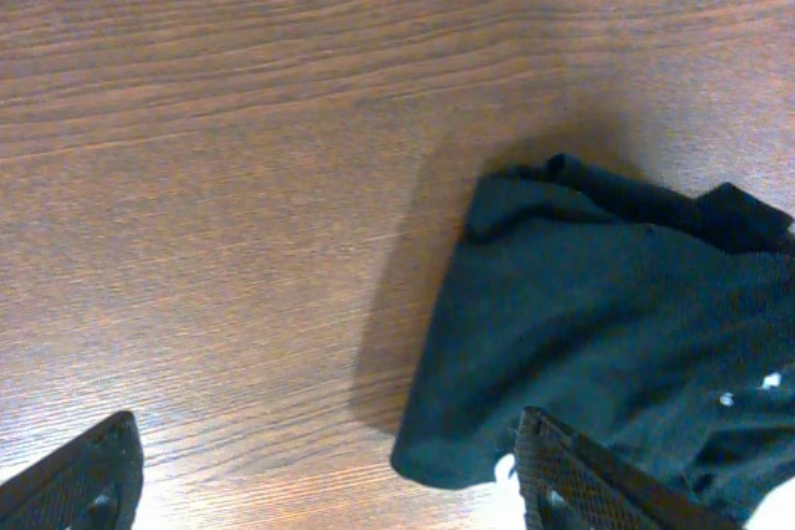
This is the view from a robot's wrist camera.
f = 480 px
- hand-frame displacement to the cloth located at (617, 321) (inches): right 5, down 2 and forward 5
